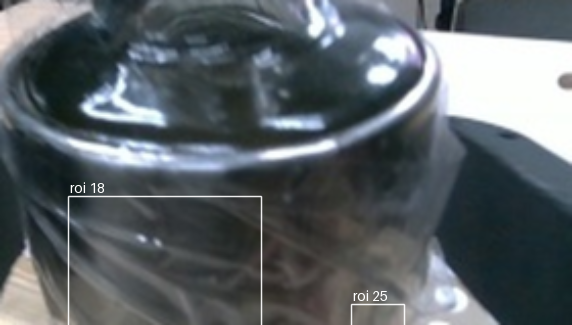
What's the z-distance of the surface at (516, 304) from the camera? about 3.4 in
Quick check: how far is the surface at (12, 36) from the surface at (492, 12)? about 37.4 in
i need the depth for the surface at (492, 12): about 47.2 in
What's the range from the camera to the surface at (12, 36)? about 21.1 in
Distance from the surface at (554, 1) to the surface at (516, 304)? about 51.6 in
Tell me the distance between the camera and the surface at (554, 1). about 49.3 in
